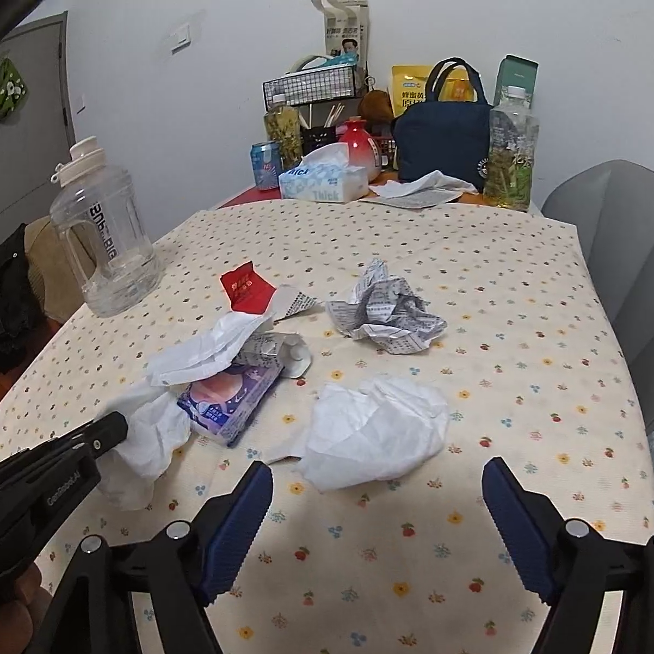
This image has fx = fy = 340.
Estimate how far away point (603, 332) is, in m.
0.266
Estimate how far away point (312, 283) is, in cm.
32.4
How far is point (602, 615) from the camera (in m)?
0.110
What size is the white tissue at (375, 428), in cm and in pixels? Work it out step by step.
Actual span ≈ 10.1 cm
Edges: (284, 444), (448, 416)
Apparent span = √((448 − 284)² + (444 − 416)²) = 166 px
